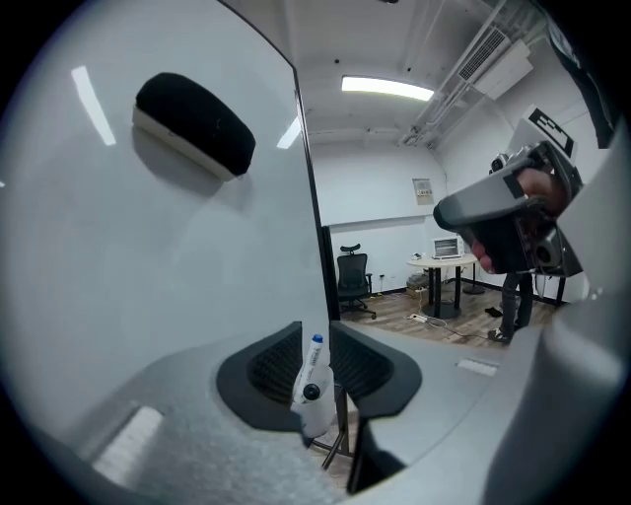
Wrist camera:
Query: If I'm looking through this camera, how far away is the spot at (381, 296)? Measure in meters.
Result: 2.70
Query: Find the depth of the spot at (236, 256). Measure in meters.
Result: 0.15
Query: I want to know how far the spot at (377, 128) is from the camera. Measure in meters.
Result: 2.30
Query: Which of the two, the spot at (243, 215) or the spot at (339, 151), is further from the camera?
Result: spot at (339, 151)
